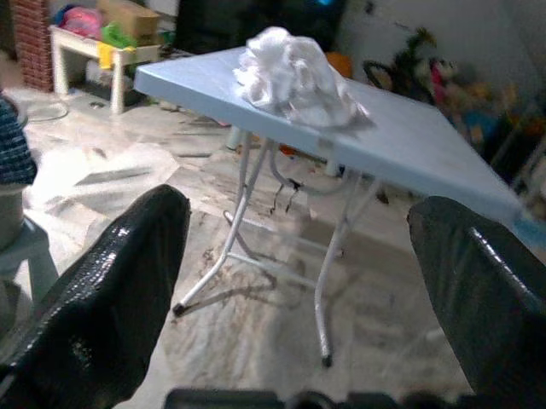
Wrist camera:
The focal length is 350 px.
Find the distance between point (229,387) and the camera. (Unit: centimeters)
93.6 centimeters
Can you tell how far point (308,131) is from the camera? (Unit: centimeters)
62.4 centimeters
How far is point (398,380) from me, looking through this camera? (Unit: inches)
42.6 inches
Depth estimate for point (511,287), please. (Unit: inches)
2.5 inches
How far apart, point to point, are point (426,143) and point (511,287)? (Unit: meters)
0.806 meters
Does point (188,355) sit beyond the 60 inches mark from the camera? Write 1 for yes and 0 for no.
0
